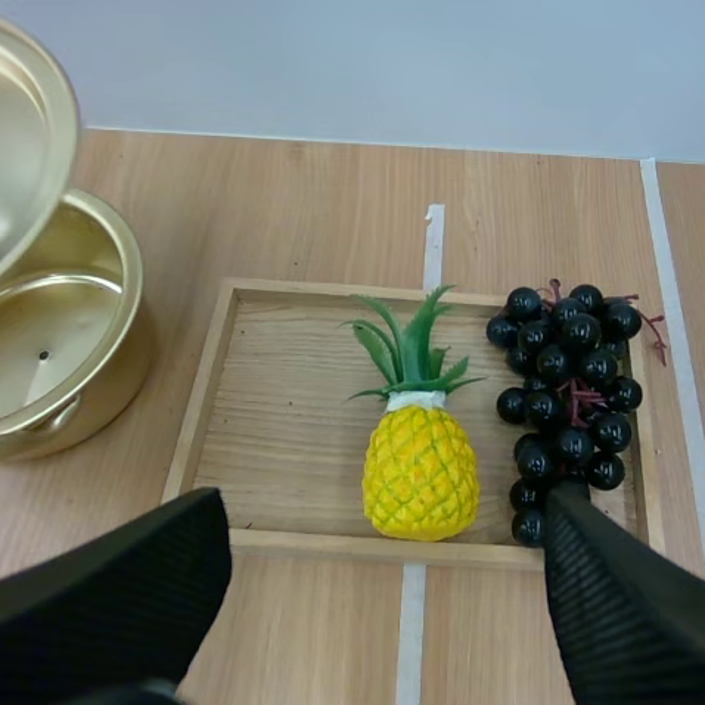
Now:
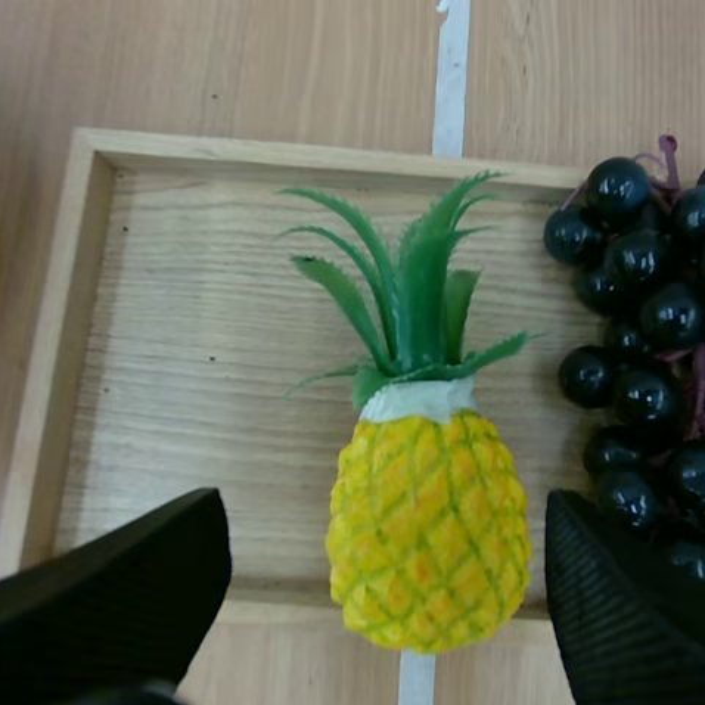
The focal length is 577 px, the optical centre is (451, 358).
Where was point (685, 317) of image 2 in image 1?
[558, 361]
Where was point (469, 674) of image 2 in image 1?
[447, 601]
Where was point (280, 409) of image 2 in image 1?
[330, 431]
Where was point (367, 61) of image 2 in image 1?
[385, 244]
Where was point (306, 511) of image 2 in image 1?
[343, 491]
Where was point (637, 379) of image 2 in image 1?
[537, 397]
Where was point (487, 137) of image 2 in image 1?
[455, 284]
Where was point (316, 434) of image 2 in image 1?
[352, 446]
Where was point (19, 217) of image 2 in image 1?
[177, 328]
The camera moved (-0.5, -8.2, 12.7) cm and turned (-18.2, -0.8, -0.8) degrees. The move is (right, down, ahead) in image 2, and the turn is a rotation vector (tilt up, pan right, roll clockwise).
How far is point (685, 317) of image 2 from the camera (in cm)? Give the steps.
Same point in image 1: (558, 361)
Lens distortion: small
With the camera's turn undone = (558, 361) rotated by (18.2, 0.8, 0.8) degrees = (573, 173)
Shift in y = 173 - 317 = -144 px
Pixels from centre = 173 - 358 = -185 px
Depth = (focal length × move down - pixels from centre × move ahead) / shift = (577 × (-8.2) - (-185) × 12.7) / (-144) = (-4731.4 - (-2349.5)) / (-144) = -2381.9 / (-144) = 16.5 cm
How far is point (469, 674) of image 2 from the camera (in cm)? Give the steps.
Same point in image 1: (447, 601)
Lens distortion: small
With the camera's turn undone = (447, 601) rotated by (18.2, 0.8, 0.8) degrees = (453, 405)
Shift in y = 405 - 674 = -269 px
Pixels from centre = 405 - 358 = 47 px
Depth = (focal length × move down - pixels from centre × move ahead) / shift = (577 × (-8.2) - 47 × 12.7) / (-269) = (-4731.4 - 596.9) / (-269) = -5328.3 / (-269) = 19.8 cm
